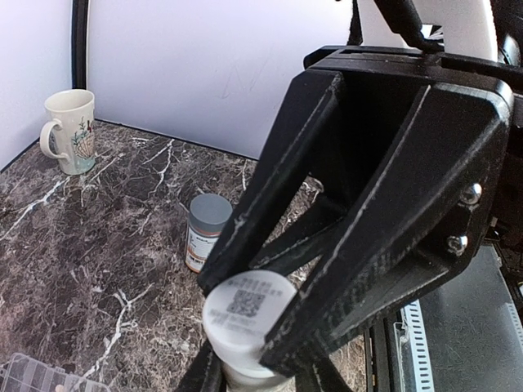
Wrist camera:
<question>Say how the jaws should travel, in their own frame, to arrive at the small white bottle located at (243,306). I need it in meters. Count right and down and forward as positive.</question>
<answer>[-0.005, -0.034, -0.012]</answer>
